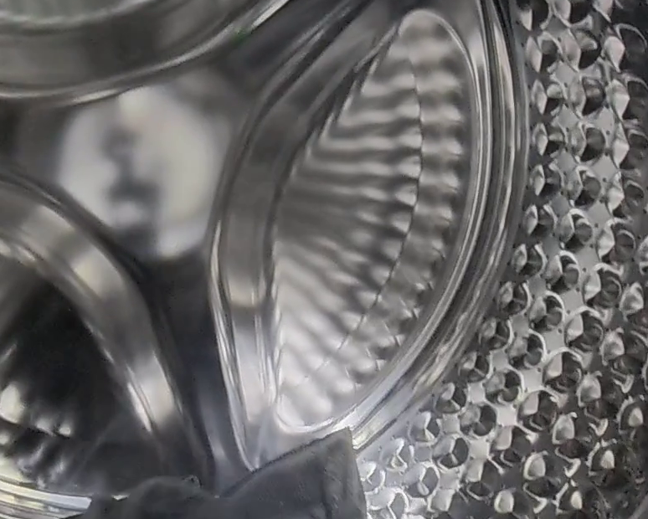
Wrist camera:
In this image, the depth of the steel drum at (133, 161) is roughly 0.195 m.
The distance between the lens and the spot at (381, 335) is 0.304 m.
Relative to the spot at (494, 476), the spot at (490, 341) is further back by 0.053 m.
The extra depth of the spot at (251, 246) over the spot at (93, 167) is 0.050 m.
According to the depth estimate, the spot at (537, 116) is 0.271 m from the camera.
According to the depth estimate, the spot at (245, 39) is 0.201 m from the camera.
